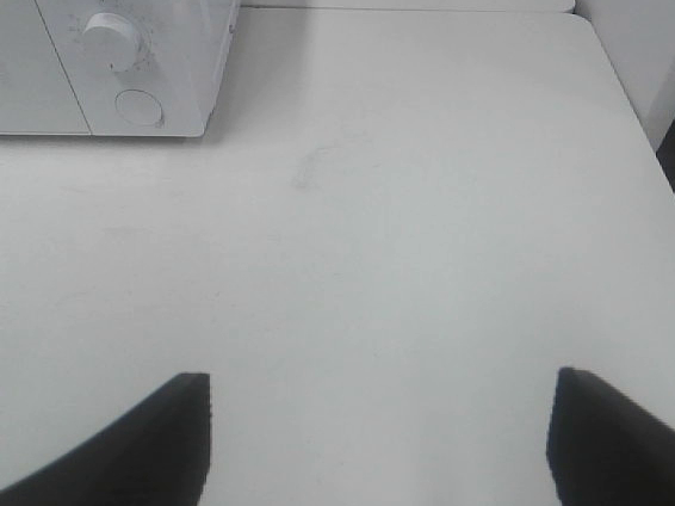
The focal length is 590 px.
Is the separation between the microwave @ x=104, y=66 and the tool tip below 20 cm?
no
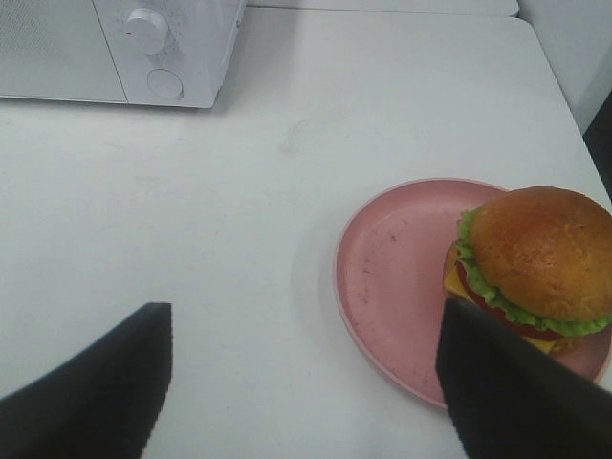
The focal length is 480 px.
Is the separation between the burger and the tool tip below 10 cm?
no
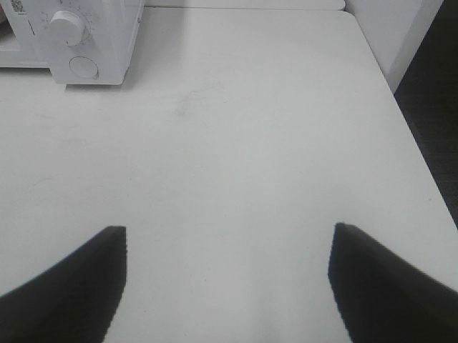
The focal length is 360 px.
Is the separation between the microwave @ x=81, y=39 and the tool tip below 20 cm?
no
